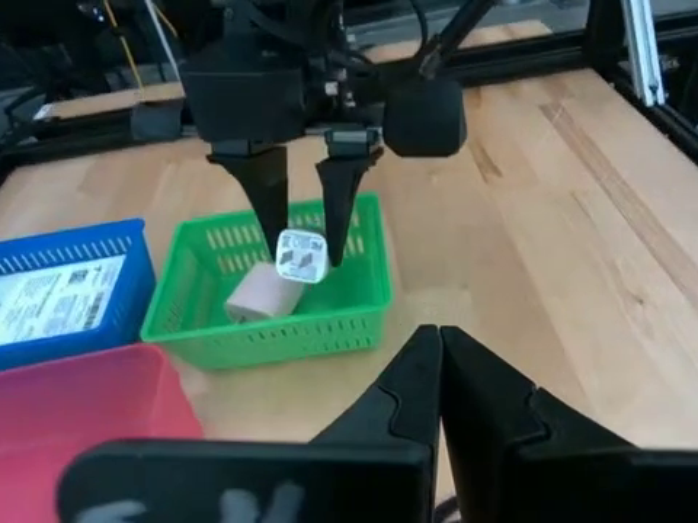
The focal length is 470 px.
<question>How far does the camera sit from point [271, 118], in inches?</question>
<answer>Roughly 9 inches from the viewpoint.</answer>
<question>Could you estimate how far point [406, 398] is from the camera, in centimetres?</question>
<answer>Maybe 7 centimetres.</answer>
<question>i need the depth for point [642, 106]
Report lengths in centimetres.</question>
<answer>Depth: 48 centimetres.</answer>
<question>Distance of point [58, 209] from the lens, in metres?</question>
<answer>Approximately 0.52 metres.</answer>
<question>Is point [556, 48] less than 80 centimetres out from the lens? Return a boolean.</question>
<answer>true</answer>
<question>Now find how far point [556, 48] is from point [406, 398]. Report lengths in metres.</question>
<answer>I'd say 0.63 metres.</answer>
